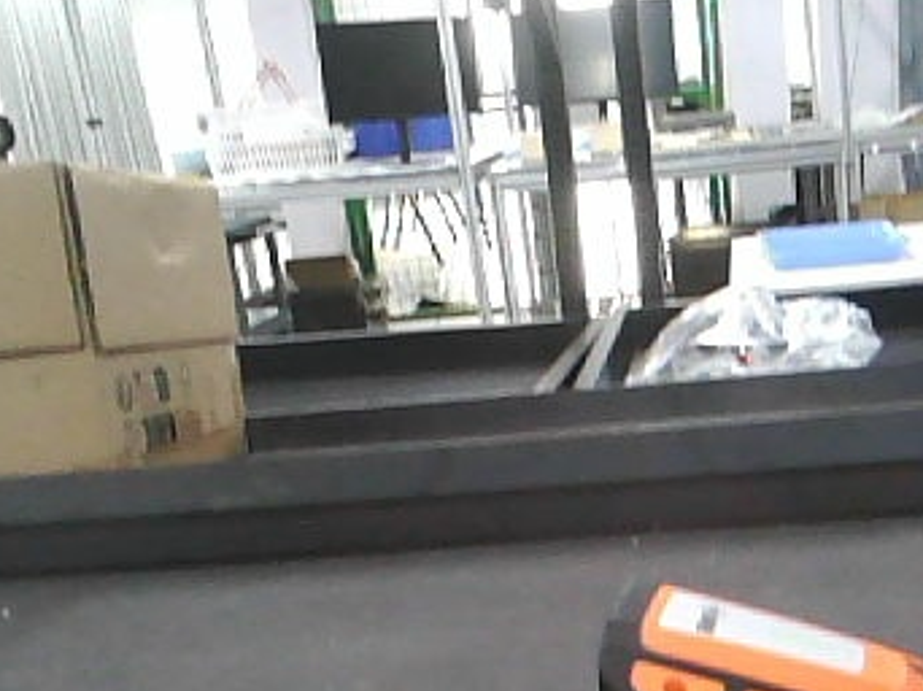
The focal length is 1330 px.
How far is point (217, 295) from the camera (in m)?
1.188
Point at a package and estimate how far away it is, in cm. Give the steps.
Position in the image: (9, 317)
Edges: (3, 164), (25, 471)
Span in the image = √((25 - 3)² + (471 - 164)²) = 308 px
Actual span ≈ 22.3 cm
Distance from the camera = focal length × actual span / span in the image = 1330 × 22.3 / 308 = 96.3 cm
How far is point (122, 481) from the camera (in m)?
0.972
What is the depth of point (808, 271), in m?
2.211
